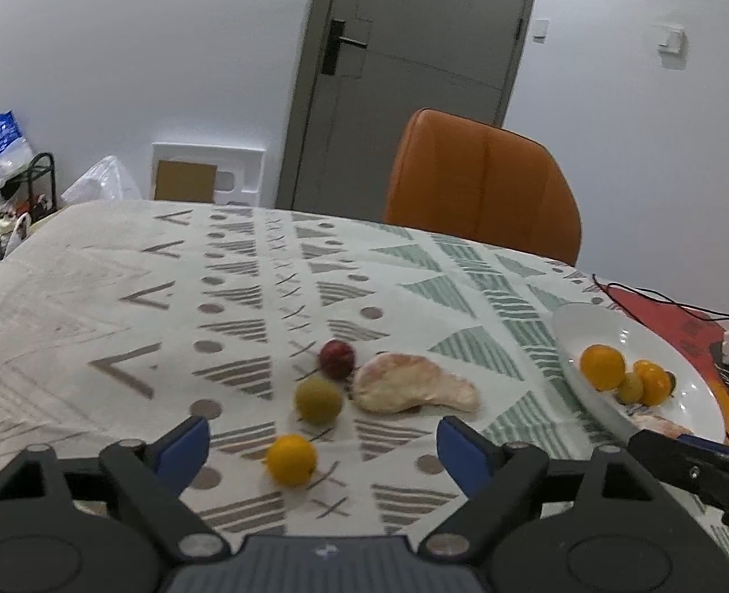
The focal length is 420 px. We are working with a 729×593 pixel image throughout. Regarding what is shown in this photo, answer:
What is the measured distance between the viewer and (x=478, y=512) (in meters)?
0.068

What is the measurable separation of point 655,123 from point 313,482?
1.233 m

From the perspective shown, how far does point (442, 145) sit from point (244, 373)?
635 mm

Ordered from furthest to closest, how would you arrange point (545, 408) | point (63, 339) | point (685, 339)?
point (685, 339) → point (545, 408) → point (63, 339)

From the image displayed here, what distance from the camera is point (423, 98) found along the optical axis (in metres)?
1.581

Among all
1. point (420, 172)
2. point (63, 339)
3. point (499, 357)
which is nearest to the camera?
point (63, 339)

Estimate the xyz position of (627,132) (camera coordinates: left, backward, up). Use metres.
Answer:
(-0.782, -1.004, 0.488)

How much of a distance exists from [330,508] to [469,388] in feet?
0.427

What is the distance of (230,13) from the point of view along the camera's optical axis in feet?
4.176

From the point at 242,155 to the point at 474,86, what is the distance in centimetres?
100.0

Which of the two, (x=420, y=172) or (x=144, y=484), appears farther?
(x=420, y=172)

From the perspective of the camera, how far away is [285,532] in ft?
0.543

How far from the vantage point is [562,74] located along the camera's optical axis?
1.277 metres

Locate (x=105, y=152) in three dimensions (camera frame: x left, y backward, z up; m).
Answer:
(1.034, -1.419, 0.608)

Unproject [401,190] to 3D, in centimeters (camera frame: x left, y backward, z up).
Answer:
(-6.4, -69.0, 17.6)

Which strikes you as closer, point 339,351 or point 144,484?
point 144,484

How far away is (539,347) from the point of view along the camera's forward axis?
1.197ft

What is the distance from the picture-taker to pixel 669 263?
87.1 centimetres

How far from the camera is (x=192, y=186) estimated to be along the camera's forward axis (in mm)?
1534

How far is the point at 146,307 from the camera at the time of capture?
0.277 m

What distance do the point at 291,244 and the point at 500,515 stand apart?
0.380 meters

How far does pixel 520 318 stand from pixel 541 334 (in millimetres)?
27
